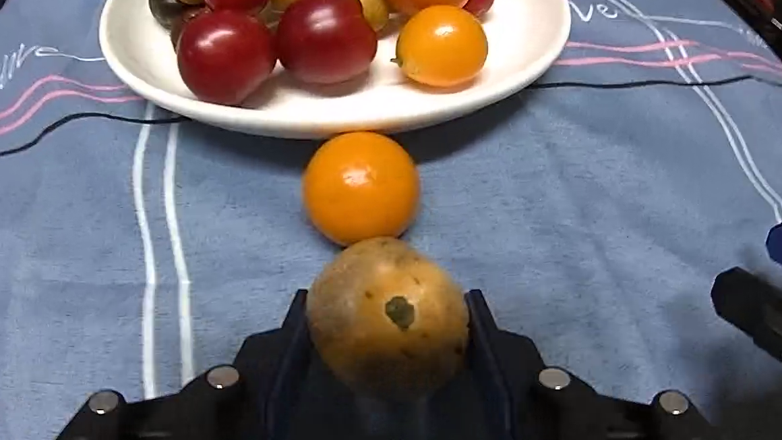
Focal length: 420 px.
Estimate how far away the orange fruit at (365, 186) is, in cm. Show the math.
True size ~ 3.6 cm
Edges: (303, 197), (419, 177)
Size in pixels = sqrt((419 - 303)**2 + (197 - 177)**2) = 118 px
Distance from the camera = focal length * true size / size in pixels = 420 * 3.6 / 118 = 12.8 cm
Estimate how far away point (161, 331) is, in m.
0.12
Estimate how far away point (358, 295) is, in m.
0.10
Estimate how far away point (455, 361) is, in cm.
10.1
